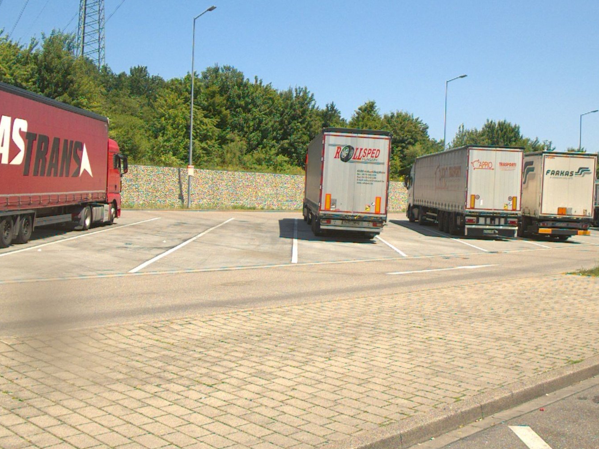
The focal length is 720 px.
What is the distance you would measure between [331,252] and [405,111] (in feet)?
180

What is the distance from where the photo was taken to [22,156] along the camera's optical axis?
1952 centimetres

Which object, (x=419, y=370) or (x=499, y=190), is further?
(x=499, y=190)

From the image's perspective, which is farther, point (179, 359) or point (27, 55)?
point (27, 55)

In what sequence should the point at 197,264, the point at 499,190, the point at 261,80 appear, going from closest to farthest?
1. the point at 197,264
2. the point at 499,190
3. the point at 261,80

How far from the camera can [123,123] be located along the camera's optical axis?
4943cm

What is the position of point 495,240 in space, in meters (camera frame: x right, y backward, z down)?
(8.71, -31.90, 0.66)

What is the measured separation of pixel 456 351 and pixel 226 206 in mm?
43851

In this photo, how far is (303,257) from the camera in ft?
66.7

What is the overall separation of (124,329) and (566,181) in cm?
2908

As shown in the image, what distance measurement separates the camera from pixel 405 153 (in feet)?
231

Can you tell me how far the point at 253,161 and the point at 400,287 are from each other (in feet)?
143

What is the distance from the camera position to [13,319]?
891 centimetres

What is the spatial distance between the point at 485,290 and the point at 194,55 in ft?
127

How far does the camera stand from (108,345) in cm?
703

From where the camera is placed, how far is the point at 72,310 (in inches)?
387

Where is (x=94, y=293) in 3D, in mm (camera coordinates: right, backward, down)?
(-3326, -11822, 1064)

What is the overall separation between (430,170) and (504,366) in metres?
34.6

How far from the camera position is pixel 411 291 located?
1143cm

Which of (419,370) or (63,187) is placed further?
(63,187)

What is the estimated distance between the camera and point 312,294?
1197 cm

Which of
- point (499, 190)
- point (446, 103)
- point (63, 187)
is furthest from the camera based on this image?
point (446, 103)

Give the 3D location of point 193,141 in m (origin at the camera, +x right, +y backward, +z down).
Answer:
(-7.58, -51.92, -5.65)
